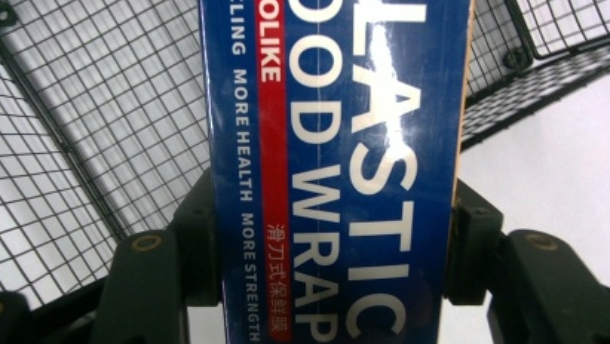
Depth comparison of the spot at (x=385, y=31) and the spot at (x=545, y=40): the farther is the spot at (x=545, y=40).
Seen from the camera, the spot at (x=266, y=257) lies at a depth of 7.4 cm.
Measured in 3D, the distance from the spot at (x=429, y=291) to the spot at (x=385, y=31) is 6.0 cm.
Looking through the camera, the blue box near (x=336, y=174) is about 6.9 cm away.
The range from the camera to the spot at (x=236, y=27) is 6.1 cm.
